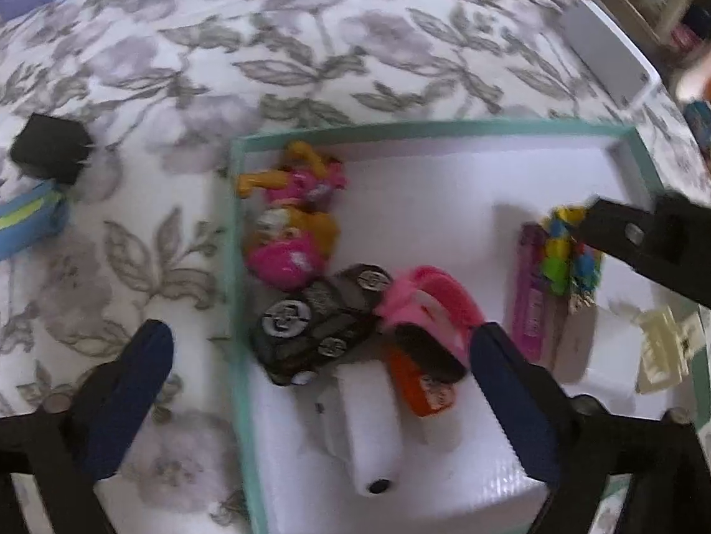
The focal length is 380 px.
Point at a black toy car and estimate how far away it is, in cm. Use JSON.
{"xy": [316, 324], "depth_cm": 15.4}
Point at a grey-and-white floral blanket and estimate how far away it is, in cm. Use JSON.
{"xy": [188, 57], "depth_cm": 26.5}
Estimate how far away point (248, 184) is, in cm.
18.6
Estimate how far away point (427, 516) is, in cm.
14.6
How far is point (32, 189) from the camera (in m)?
0.221
